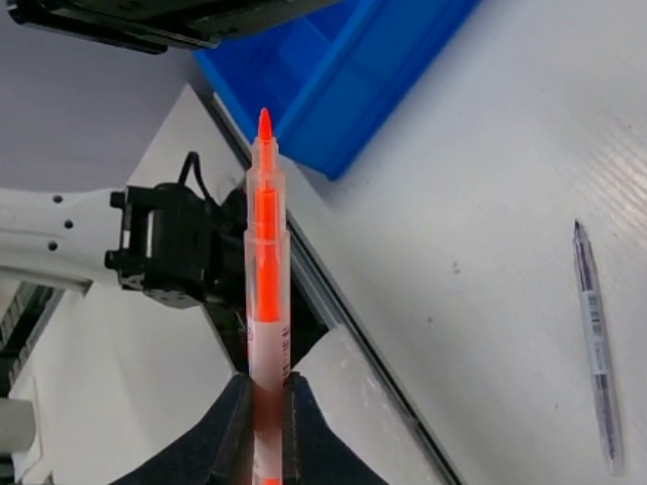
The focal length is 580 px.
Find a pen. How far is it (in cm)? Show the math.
Location: (590, 289)
Endpoints: (577, 221), (618, 475)
Size in pixels = sqrt((618 - 577)^2 + (475 - 221)^2) = 257 px
True size ≈ 14.6 cm
Distance from the camera = focal length * true size / size in pixels = 580 * 14.6 / 257 = 32.9 cm
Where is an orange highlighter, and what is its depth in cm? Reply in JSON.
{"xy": [266, 236], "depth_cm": 13.3}
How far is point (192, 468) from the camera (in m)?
0.086
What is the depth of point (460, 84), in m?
0.420
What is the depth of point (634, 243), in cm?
32.0
